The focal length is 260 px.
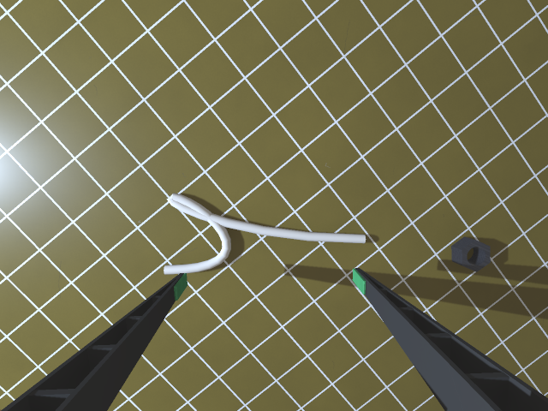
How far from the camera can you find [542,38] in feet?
0.566

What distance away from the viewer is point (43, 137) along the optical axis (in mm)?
165

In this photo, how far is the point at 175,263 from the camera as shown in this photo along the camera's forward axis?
17.7cm

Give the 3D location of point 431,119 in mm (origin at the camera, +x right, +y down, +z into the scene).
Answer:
(105, -57, 175)

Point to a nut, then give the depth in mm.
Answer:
(477, 257), 182 mm

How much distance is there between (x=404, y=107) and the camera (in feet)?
0.568

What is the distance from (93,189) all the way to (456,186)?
24.1 centimetres

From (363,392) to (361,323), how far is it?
0.054m

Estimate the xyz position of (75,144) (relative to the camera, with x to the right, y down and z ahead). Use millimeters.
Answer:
(-125, -38, 166)

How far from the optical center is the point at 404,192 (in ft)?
0.587

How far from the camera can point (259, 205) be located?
175 mm

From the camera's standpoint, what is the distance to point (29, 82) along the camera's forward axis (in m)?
0.161

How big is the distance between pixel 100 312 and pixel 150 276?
42 mm

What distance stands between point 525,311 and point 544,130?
12.9cm

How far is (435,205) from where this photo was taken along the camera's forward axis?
0.181 meters
